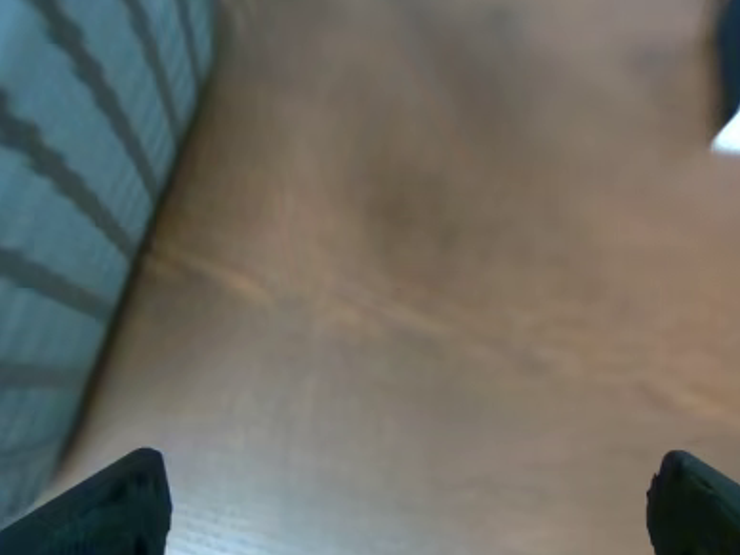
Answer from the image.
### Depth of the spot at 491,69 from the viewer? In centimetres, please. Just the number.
44.7

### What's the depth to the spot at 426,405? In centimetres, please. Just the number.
39.3

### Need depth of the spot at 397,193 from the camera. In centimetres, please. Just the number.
42.2

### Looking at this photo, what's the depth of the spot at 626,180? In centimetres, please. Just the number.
43.6

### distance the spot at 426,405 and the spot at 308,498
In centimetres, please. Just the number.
9.1

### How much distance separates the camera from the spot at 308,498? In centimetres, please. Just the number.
37.7

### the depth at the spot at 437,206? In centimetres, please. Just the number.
42.1

